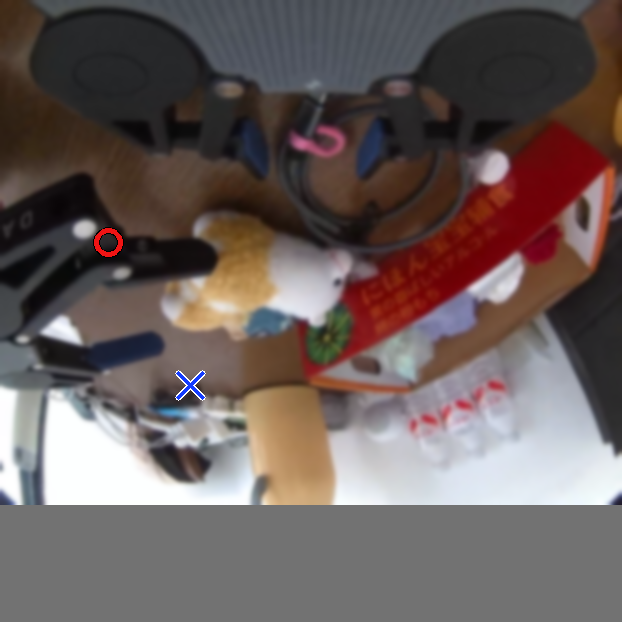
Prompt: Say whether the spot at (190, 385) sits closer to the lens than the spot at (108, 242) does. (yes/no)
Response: no

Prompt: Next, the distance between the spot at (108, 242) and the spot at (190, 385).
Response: 16.6 inches

